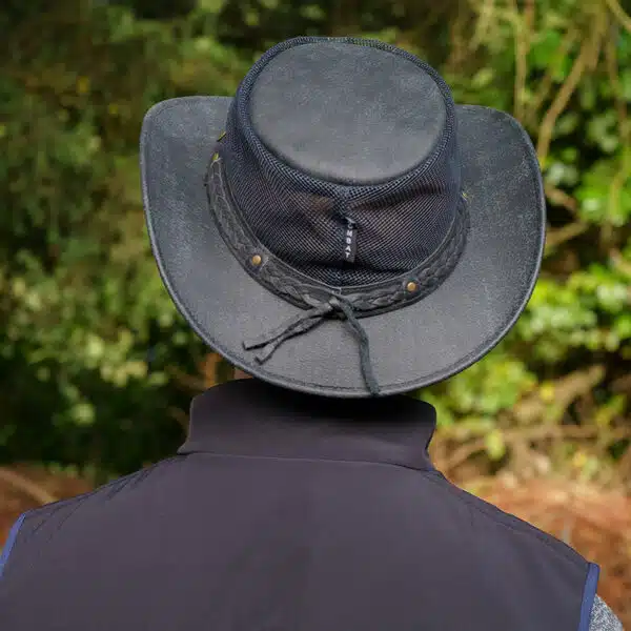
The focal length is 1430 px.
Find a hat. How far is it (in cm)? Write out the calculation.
Position in the image: (343, 220)
Endpoints: (144, 172), (538, 267)
Size in the image = √((538 - 144)² + (267 - 172)²) = 405 px
True size ≈ 31.1 cm
Distance = focal length · true size / size in the image = 1430 · 31.1 / 405 = 109.8 cm
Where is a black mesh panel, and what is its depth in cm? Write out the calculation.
Position in the image: (319, 202)
Endpoints: (226, 168), (447, 227)
Size in the image = √((447 - 226)² + (227 - 168)²) = 229 px
True size ≈ 17.1 cm
Distance = focal length · true size / size in the image = 1430 · 17.1 / 229 = 106.8 cm
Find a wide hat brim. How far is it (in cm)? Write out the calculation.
Position in the image: (330, 343)
Endpoints: (150, 239), (535, 280)
Size in the image = √((535 - 150)² + (280 - 239)²) = 387 px
True size ≈ 30.7 cm
Distance = focal length · true size / size in the image = 1430 · 30.7 / 387 = 113.4 cm
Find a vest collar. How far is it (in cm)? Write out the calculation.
Position in the image: (308, 425)
Endpoints: (190, 419), (432, 433)
Size in the image = √((432 - 190)² + (433 - 419)²) = 242 px
True size ≈ 17.7 cm
Distance = focal length · true size / size in the image = 1430 · 17.7 / 242 = 104.6 cm
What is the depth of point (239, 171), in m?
1.085
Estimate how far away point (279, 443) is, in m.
1.025
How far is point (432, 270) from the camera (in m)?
1.120
